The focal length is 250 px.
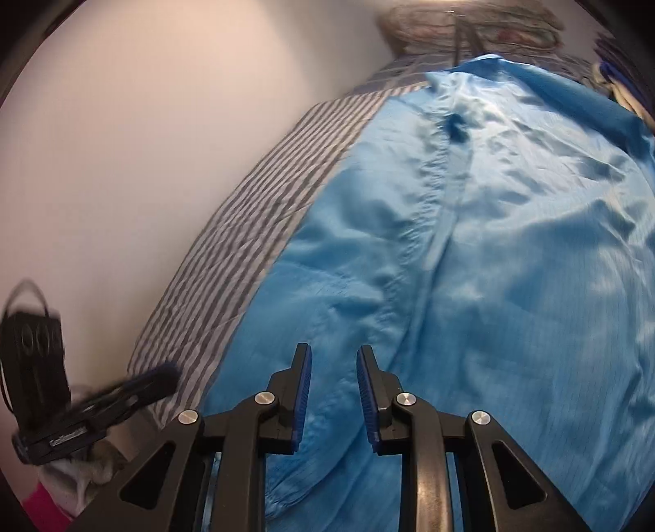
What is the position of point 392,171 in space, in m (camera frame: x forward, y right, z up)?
(0.197, 0.059, 0.090)

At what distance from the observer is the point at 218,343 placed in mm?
239

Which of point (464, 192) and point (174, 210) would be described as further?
point (174, 210)

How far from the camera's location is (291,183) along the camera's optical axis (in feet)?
0.962

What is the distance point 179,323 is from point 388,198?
314mm

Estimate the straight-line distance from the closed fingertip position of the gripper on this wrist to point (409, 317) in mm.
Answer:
51

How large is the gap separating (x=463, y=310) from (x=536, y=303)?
0.162ft

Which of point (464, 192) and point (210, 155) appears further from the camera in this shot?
point (210, 155)

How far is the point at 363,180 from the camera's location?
0.200 meters

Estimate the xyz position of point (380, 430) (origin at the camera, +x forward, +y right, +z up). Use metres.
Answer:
(0.065, 0.017, -0.049)

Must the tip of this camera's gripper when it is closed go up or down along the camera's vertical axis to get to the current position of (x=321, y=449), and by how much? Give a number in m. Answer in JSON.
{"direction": "down", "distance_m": 0.064}

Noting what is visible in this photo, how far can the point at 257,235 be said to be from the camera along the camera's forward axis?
284 millimetres

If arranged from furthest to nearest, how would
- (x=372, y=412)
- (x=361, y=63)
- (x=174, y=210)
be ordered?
1. (x=361, y=63)
2. (x=174, y=210)
3. (x=372, y=412)

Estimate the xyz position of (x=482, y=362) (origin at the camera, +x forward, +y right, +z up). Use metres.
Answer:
(0.111, 0.087, -0.049)

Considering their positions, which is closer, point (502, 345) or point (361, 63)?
point (502, 345)

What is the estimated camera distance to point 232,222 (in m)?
0.345

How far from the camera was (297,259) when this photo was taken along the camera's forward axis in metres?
0.196

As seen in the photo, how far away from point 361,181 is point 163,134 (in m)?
0.342

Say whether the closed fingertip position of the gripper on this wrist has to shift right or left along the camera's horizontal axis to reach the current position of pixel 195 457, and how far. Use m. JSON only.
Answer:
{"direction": "left", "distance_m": 0.038}

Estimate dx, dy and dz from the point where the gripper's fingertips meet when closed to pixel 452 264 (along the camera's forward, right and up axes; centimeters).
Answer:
(1.6, 8.2, 4.3)

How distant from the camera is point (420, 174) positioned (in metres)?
0.185

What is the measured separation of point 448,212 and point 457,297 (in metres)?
0.066

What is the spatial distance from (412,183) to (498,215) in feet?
0.247

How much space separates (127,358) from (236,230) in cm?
32.9

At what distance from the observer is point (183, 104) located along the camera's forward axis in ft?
0.960

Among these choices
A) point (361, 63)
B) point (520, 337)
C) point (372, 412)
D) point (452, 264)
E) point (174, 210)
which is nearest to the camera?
point (372, 412)

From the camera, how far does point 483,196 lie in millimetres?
149
